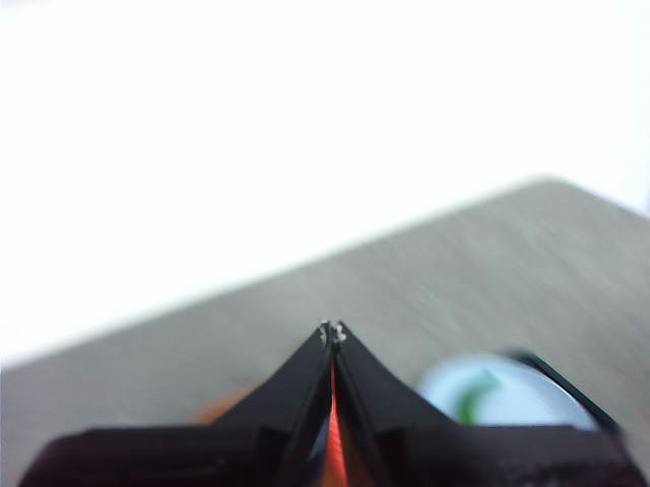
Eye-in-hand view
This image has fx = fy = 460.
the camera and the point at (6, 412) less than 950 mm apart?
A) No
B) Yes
B
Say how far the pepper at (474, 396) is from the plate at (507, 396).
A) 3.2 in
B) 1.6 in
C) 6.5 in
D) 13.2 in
B
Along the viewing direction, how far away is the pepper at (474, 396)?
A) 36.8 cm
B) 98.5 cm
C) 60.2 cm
C
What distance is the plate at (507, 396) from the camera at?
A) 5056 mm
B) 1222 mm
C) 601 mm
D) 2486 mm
C
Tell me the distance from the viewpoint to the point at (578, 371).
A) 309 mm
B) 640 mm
B
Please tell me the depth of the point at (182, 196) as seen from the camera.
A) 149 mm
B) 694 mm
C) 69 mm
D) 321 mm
B
